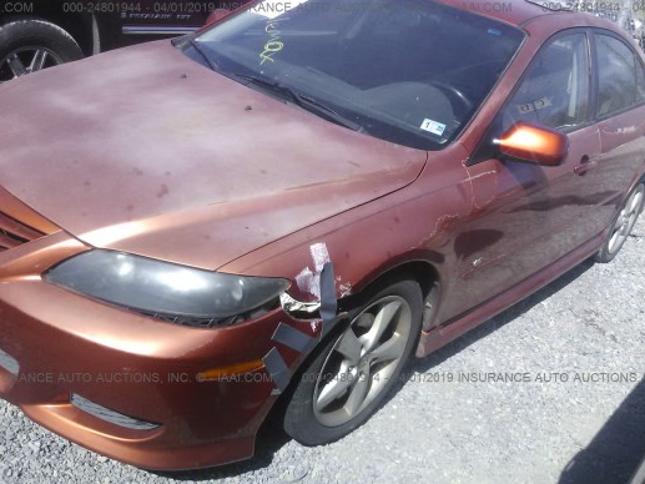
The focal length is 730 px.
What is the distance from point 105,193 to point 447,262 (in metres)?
1.36

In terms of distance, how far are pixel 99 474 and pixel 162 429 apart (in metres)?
0.45

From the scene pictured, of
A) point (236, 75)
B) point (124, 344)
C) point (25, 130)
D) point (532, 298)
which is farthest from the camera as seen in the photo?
point (532, 298)

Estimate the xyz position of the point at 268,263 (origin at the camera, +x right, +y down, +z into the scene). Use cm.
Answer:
(-16, 7, 223)

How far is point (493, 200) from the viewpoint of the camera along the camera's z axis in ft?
10.1

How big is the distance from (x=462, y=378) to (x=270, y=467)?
46.8 inches

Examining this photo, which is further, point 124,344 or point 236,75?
point 236,75

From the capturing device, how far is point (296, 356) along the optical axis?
92.9 inches

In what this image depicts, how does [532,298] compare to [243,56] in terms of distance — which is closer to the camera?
[243,56]

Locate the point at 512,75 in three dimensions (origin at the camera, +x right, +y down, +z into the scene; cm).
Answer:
(83, -73, 322)

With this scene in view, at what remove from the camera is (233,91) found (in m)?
3.12

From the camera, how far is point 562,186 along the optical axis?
3.57 m

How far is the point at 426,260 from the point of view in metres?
2.77

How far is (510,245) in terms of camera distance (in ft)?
11.0

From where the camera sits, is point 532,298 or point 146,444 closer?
point 146,444

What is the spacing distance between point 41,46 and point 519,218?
3167mm

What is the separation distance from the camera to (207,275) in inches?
85.0

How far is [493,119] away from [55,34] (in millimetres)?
2938

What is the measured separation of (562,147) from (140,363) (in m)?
1.91

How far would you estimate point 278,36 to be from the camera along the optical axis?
142 inches

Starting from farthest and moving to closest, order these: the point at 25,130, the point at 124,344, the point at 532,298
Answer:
1. the point at 532,298
2. the point at 25,130
3. the point at 124,344

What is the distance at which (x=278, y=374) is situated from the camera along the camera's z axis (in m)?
2.34

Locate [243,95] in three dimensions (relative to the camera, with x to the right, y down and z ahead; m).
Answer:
(-0.34, -0.63, 3.09)
